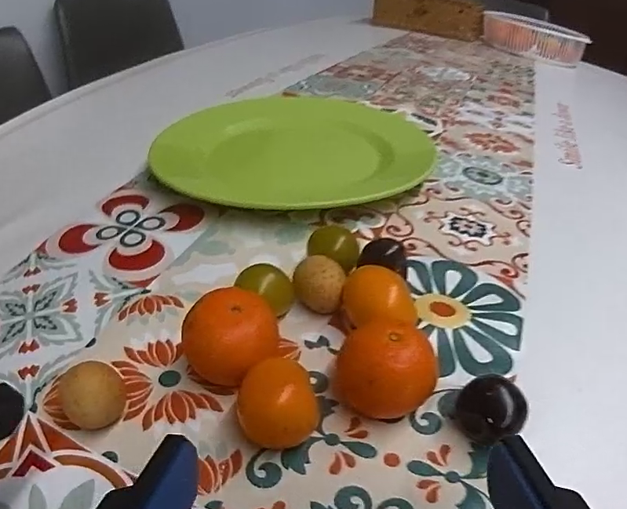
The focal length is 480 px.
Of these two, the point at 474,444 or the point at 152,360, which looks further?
the point at 152,360

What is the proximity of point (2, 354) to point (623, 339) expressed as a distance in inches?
12.75

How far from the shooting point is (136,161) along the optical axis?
0.380m

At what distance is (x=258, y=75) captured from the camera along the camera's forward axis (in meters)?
0.606

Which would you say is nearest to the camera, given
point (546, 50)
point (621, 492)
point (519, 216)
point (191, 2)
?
point (621, 492)

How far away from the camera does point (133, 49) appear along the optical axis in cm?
110.6

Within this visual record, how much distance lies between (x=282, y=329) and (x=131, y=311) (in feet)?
0.251

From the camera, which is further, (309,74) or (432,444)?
(309,74)

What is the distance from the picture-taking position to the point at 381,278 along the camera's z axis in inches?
8.29

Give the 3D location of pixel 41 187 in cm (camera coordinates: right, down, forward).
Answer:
(-22.2, -5.9, 34.9)

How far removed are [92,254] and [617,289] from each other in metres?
0.322

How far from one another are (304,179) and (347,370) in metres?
0.188

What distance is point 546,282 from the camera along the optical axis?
258 mm

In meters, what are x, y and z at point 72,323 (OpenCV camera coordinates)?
(-0.123, 0.032, 0.222)

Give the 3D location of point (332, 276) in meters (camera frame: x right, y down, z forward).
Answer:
(0.009, 0.010, 0.222)

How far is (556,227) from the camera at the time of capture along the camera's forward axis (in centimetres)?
31.1

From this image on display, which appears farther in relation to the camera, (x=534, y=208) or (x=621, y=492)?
(x=534, y=208)

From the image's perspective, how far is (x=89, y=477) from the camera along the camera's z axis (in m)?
0.153

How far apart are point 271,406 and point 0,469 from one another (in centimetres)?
11.8

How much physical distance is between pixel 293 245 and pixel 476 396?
145 millimetres

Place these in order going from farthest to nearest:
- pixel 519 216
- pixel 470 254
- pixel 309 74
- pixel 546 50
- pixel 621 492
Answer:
pixel 546 50, pixel 309 74, pixel 519 216, pixel 470 254, pixel 621 492

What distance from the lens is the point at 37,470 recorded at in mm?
153

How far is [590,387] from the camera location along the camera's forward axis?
0.193 m
